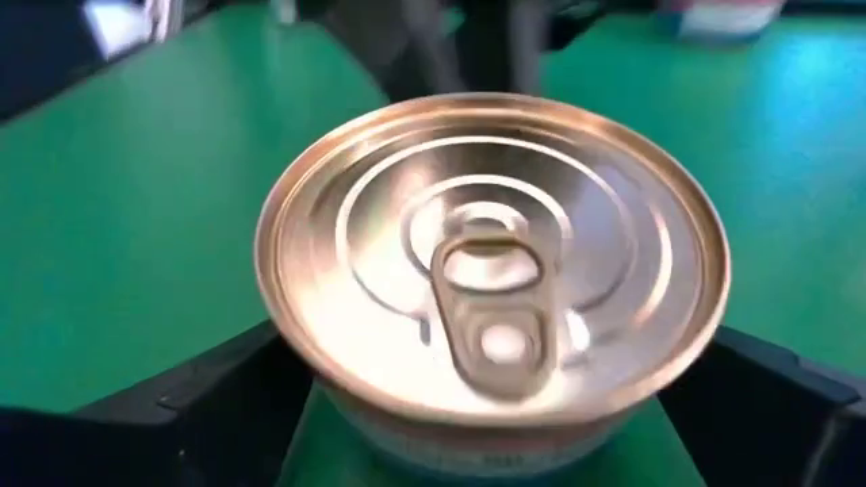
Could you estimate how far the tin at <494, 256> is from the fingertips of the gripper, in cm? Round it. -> About 3 cm straight-line.
